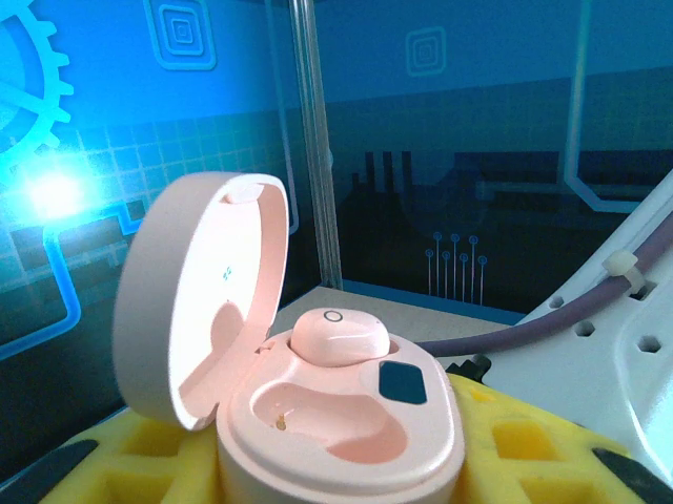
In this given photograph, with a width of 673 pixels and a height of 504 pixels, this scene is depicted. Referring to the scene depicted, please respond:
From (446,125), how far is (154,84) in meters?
0.494

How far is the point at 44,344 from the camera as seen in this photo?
53.8 cm

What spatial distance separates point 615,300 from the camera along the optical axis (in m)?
0.138

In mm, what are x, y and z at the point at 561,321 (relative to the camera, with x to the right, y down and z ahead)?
(80, 25, 144)

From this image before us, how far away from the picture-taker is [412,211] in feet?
2.756

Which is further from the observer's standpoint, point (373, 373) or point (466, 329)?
point (466, 329)

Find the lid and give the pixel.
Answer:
[201, 295]

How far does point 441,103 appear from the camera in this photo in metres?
0.735

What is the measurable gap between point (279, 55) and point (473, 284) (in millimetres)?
598

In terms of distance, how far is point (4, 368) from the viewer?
1.660ft

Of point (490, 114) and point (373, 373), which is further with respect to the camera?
point (490, 114)

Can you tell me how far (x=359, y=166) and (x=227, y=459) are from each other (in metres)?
0.846

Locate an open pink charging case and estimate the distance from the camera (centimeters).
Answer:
(347, 421), 7.1 centimeters

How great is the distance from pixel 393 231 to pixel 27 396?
26.57 inches

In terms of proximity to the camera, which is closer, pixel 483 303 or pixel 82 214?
pixel 82 214

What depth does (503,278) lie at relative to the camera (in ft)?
2.538

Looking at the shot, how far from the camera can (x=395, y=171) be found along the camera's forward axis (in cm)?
83.2

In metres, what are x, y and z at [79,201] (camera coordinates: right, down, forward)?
(-0.351, -0.069, 0.553)

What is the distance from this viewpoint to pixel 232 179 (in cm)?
6.8
